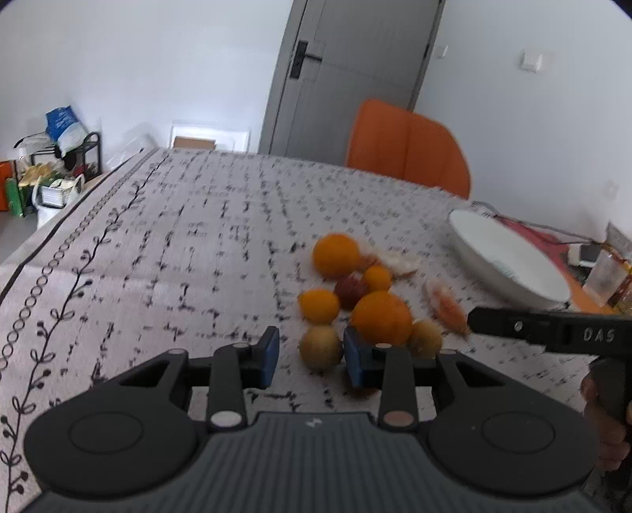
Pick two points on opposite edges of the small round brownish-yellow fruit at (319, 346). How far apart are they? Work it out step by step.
True span ≈ 2.6 cm
Opposite edges: (310, 328), (330, 369)
Apparent span = sqrt((330 - 310)^2 + (369 - 328)^2) = 46 px
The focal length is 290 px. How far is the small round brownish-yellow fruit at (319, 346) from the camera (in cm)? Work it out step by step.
Depth = focal length * true span / apparent span = 290 * 2.6 / 46 = 16.4 cm
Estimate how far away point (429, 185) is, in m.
0.871
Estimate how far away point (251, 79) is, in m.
1.359
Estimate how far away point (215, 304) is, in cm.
18.9
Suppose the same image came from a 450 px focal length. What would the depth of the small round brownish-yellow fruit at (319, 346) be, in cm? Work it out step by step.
Depth = focal length * true span / apparent span = 450 * 2.6 / 46 = 25.4 cm
